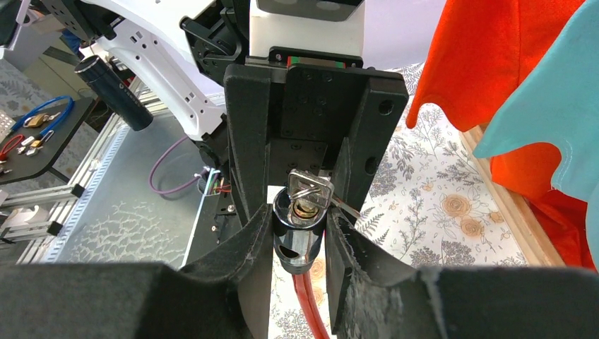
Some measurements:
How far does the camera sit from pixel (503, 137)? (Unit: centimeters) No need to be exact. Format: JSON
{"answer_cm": 24}
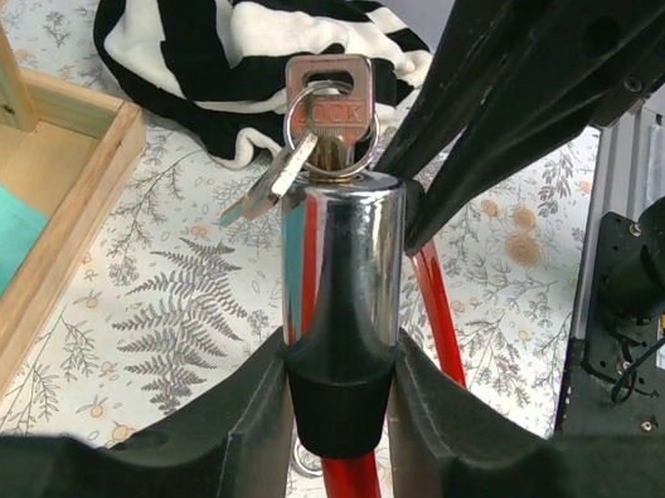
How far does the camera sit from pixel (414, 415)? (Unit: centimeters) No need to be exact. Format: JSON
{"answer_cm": 8}
